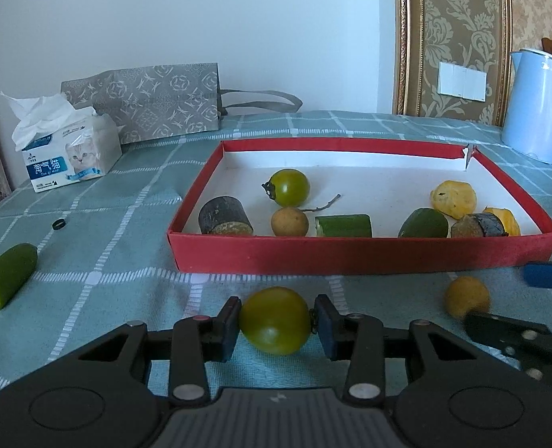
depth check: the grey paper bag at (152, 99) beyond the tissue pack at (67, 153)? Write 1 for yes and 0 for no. 1
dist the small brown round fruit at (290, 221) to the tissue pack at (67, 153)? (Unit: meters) Best guess: 0.33 m.
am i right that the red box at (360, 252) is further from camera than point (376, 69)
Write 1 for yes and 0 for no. 0
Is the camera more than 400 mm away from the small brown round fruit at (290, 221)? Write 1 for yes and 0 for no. 0
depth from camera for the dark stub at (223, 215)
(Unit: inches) The depth is 8 in.
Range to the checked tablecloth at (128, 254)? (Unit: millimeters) It's roughly 219 mm from the lens.
